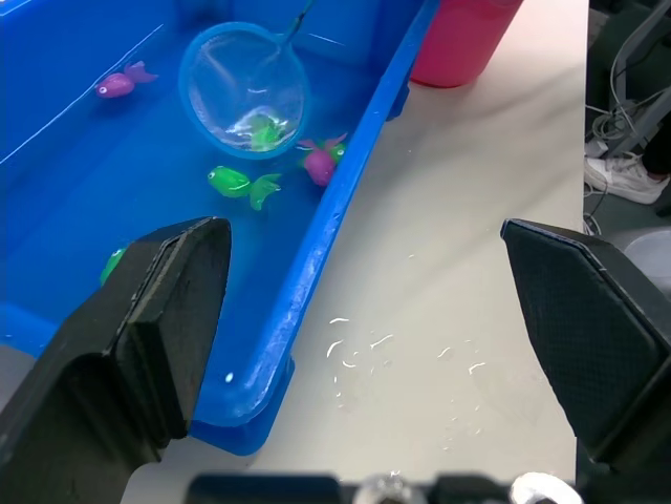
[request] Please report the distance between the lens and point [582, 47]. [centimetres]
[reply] about 42.7cm
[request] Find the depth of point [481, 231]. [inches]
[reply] about 10.5in
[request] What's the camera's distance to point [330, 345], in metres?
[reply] about 0.209m
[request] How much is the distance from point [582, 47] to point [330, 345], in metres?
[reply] about 0.432m
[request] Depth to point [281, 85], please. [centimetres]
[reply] about 22.5cm
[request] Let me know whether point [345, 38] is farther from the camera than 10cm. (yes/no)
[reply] yes
